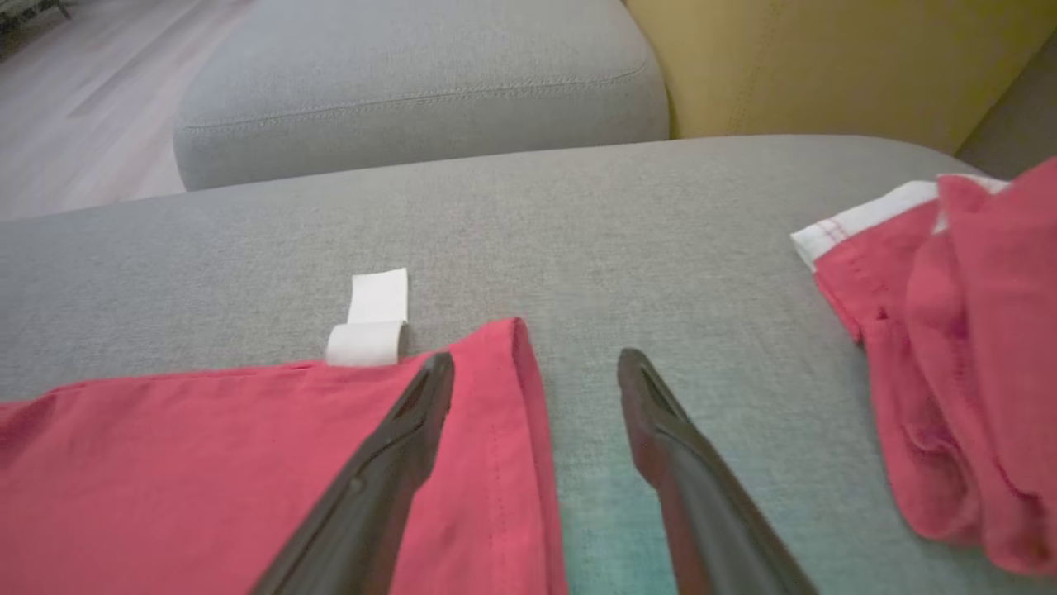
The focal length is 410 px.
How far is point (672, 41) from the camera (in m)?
0.448
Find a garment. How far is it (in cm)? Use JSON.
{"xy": [170, 469], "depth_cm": 13.4}
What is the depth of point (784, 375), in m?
0.154
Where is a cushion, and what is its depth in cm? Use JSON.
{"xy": [347, 83], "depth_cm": 39.7}
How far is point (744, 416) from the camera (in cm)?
14.5
